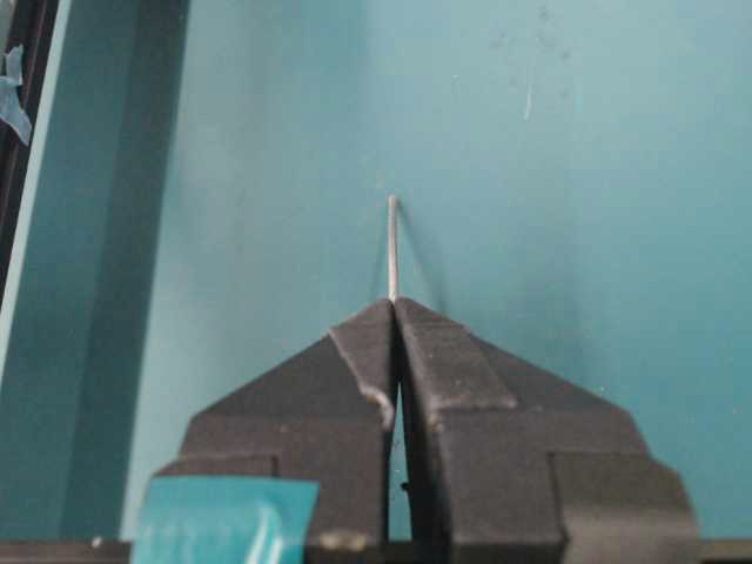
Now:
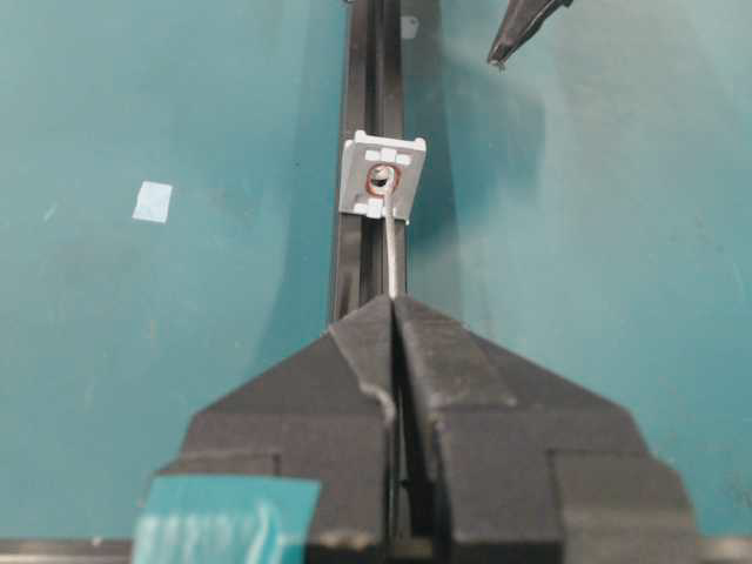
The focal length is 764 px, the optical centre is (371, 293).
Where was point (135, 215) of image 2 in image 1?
out of view
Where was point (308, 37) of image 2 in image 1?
out of view
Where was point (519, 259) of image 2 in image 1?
[258, 101]
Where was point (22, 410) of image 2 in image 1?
out of view
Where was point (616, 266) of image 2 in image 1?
[395, 97]
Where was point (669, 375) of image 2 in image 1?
[425, 258]
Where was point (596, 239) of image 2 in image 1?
[376, 56]
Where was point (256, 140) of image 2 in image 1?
out of view
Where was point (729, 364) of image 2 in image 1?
[517, 235]
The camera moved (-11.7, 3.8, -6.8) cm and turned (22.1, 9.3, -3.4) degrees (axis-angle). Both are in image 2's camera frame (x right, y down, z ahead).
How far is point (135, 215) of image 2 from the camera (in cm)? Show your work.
Same point in image 1: out of view, so can't triangulate
Depth ≈ 25.4 cm
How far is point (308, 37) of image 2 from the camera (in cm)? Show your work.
Same point in image 1: out of view, so can't triangulate
Depth ≈ 33.6 cm
